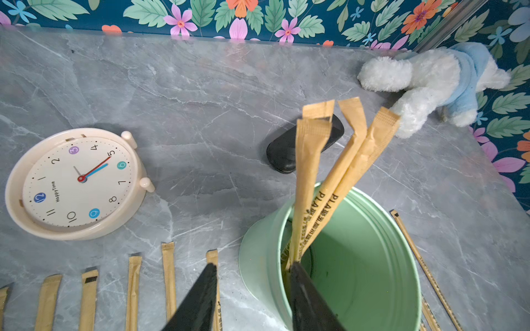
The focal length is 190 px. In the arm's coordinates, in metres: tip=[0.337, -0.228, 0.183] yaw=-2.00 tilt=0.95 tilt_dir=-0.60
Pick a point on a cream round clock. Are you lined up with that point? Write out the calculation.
Cream round clock: at (78, 185)
Spot straight below the gripper: (227, 267)
Gap right in the picture ≈ -0.179 m
Gap up in the picture ≈ 0.081 m
Picture right, in the arm's axes = (cos(yaw), sin(yaw)) = (cos(-2.00), sin(-2.00)) = (-0.416, -0.909)
Picture up, in the arm's axes = (-sin(yaw), cos(yaw)) = (0.909, -0.416)
Move = gap right × picture right + gap up × picture up = -0.179 × (-0.416, -0.909) + 0.081 × (0.909, -0.416) = (0.148, 0.129) m
Goal = tip + move = (0.337, -0.228) + (0.148, 0.129) = (0.485, -0.099) m
Distance to move = √(0.148² + 0.129²) = 0.196 m
Lined up (within 0.02 m)? 0.196 ≥ 0.02, so no
